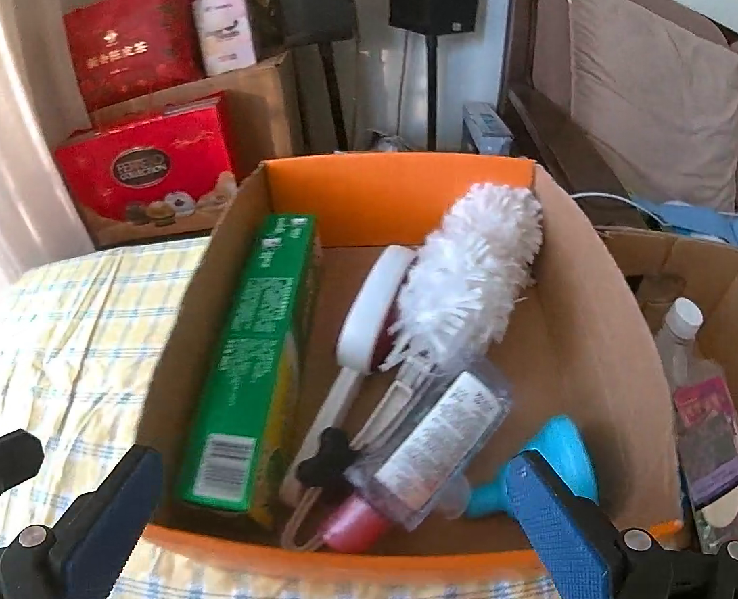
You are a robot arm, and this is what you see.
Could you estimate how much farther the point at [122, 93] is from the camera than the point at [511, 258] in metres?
around 0.309 m
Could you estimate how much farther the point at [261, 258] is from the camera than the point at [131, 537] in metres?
around 0.218 m
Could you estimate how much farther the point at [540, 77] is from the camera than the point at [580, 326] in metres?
around 0.573 m
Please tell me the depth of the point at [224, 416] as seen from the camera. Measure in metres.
around 0.203 m
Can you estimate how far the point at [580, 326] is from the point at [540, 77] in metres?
around 0.840 m
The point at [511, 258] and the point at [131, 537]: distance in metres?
around 0.267 m
